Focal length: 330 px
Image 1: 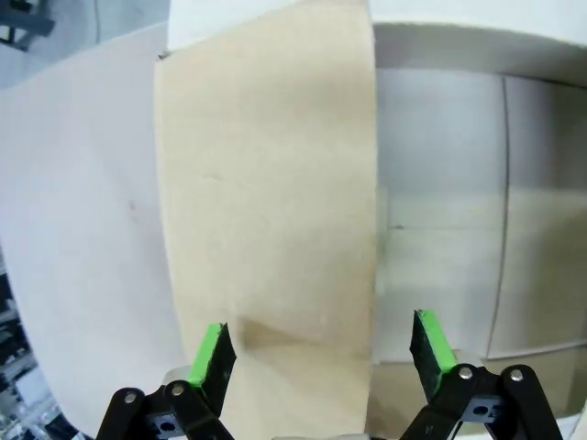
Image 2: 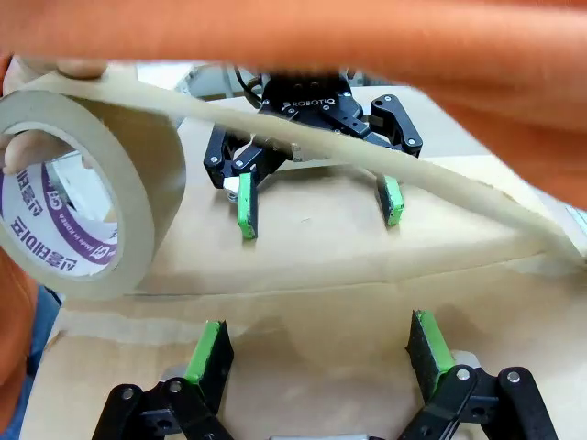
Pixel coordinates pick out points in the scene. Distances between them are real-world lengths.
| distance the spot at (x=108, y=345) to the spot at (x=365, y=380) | 0.13 metres |
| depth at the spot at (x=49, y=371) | 0.13 metres |
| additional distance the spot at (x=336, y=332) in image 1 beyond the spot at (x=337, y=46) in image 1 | 0.03 metres |
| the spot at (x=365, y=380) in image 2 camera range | 0.12 metres |
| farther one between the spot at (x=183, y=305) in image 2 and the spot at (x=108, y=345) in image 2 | The spot at (x=183, y=305) in image 2 |
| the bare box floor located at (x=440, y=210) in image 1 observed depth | 0.24 metres |
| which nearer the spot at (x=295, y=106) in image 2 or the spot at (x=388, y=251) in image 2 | The spot at (x=388, y=251) in image 2 |
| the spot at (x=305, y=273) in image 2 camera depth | 0.19 metres |
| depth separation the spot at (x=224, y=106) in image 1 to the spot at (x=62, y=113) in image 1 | 0.16 metres |
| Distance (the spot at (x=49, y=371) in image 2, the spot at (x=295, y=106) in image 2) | 0.24 metres |
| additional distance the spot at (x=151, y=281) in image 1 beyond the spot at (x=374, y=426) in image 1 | 0.11 metres |
